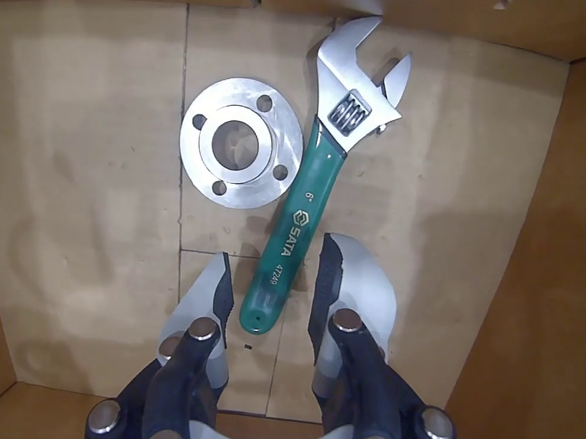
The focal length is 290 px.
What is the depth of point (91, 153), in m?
0.13
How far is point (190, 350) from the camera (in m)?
0.08
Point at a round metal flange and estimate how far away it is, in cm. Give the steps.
Position in the image: (234, 179)
Endpoints: (241, 78), (241, 207)
Size in the image = 207 - 78 = 129 px
Real size: about 5.3 cm
Depth = focal length * real size / size in the image = 290 * 5.3 / 129 = 11.9 cm
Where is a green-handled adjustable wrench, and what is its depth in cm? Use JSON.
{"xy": [356, 107], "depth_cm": 11.3}
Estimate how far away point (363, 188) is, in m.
0.13
